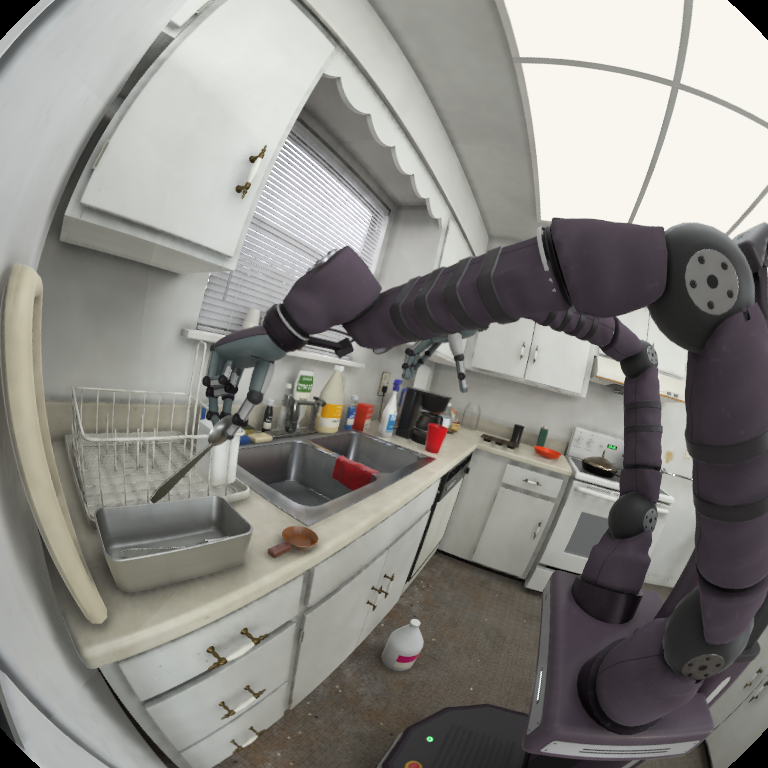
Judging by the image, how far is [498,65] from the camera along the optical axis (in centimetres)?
65.1

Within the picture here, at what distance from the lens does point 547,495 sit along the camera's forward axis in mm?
1687

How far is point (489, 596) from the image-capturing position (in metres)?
1.590

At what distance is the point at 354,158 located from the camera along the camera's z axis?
44.73 inches

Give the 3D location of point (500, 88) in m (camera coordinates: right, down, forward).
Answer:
(0.462, -1.171, 0.769)

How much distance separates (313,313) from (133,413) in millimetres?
685

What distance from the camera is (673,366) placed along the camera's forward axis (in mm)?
1520

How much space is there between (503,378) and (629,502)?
2.024 metres

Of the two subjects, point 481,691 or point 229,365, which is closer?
point 229,365

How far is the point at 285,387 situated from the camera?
118.9 cm

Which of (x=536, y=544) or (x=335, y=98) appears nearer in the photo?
(x=335, y=98)

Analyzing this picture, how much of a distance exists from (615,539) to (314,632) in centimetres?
74.0

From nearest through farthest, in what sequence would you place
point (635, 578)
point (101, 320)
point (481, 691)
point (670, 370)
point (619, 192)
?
point (635, 578), point (101, 320), point (481, 691), point (619, 192), point (670, 370)

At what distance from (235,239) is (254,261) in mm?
447

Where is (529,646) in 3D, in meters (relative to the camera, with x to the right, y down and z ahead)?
(0.788, 1.422, 1.123)

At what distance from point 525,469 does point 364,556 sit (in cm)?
138.8

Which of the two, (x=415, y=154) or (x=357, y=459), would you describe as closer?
(x=415, y=154)

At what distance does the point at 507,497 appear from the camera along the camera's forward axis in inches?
71.07

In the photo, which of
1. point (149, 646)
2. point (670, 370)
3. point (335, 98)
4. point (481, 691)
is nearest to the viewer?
point (149, 646)

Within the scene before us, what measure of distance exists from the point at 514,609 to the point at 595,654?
5.414 ft

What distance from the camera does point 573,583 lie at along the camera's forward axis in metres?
0.470

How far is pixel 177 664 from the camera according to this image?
0.809 feet

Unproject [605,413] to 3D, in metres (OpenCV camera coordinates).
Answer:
(1.750, 0.233, 2.016)
